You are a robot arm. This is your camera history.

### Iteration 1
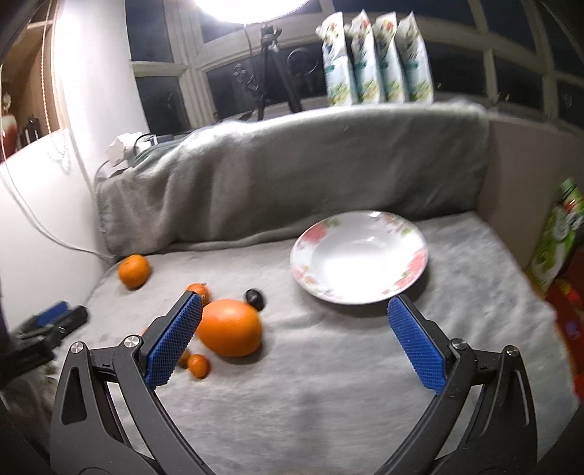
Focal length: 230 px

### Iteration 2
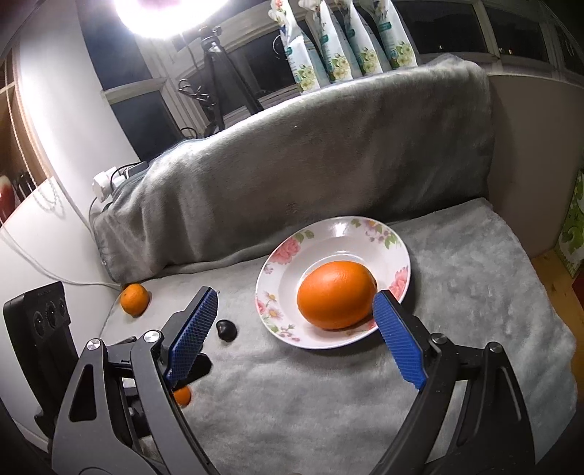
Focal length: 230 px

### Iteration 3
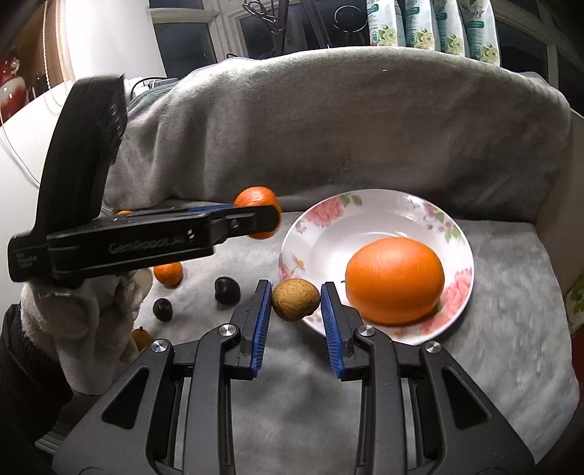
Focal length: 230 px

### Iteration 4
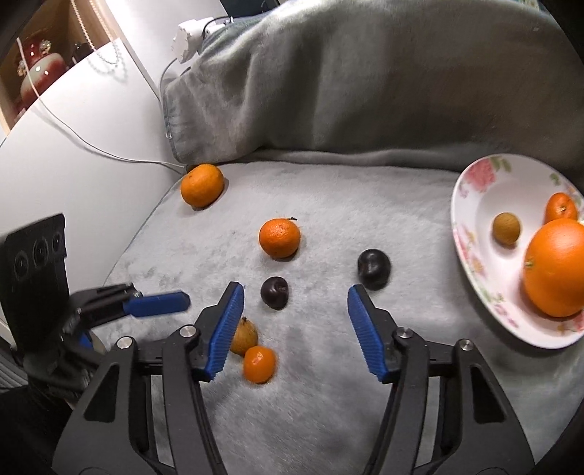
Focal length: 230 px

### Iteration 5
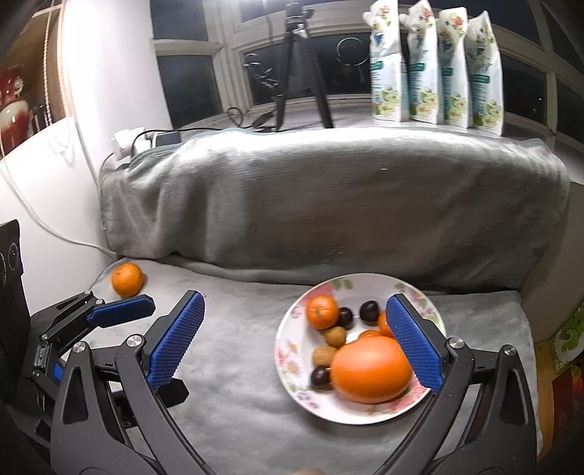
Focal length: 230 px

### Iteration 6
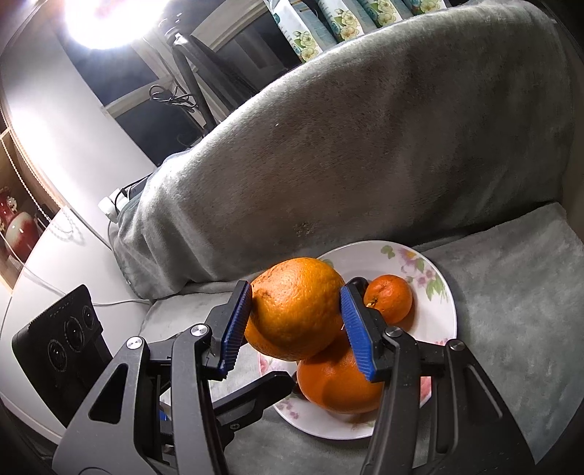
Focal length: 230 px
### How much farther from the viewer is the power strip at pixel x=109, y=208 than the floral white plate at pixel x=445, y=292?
About 20.7 centimeters.

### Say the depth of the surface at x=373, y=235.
About 21.1 centimeters.

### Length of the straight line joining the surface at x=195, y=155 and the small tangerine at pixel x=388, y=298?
About 21.1 centimeters.

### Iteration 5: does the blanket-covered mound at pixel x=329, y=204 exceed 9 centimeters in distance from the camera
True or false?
True.

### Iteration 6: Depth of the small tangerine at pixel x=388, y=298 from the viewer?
About 15.4 centimeters.

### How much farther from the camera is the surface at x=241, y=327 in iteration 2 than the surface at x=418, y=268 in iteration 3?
14.0 centimeters.

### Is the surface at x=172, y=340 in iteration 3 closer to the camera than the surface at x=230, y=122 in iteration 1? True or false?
True.

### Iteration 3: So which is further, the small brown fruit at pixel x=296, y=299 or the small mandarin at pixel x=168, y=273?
The small mandarin.

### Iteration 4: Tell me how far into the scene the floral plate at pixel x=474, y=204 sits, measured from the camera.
About 13.7 centimeters.

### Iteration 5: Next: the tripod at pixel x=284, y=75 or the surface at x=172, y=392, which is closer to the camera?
The surface at x=172, y=392.

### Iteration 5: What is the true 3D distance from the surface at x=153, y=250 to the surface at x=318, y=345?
About 34.3 centimeters.

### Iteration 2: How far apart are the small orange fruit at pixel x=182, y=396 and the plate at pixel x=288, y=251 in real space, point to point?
About 24.1 centimeters.

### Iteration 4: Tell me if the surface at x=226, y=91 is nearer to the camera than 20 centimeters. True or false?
False.

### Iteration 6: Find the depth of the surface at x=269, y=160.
About 17.6 centimeters.

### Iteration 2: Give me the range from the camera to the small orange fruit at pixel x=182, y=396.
About 19.1 centimeters.

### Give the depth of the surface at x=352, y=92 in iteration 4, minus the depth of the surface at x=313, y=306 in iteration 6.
8.0 centimeters.

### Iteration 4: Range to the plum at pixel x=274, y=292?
About 16.9 centimeters.

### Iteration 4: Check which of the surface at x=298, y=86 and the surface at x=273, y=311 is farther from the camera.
The surface at x=298, y=86.

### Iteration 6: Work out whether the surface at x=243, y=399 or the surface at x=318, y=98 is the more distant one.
The surface at x=318, y=98.

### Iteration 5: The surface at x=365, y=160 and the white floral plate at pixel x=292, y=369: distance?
About 21.3 centimeters.

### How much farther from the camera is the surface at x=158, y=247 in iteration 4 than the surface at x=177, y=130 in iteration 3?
5.1 centimeters.

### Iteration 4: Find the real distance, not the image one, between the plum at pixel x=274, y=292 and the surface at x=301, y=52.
About 23.2 centimeters.

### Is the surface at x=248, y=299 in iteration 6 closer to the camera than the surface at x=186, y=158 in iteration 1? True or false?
True.

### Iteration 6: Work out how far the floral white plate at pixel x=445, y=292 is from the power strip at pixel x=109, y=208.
About 53.1 centimeters.

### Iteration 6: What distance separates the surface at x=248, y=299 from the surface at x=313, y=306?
About 3.4 centimeters.

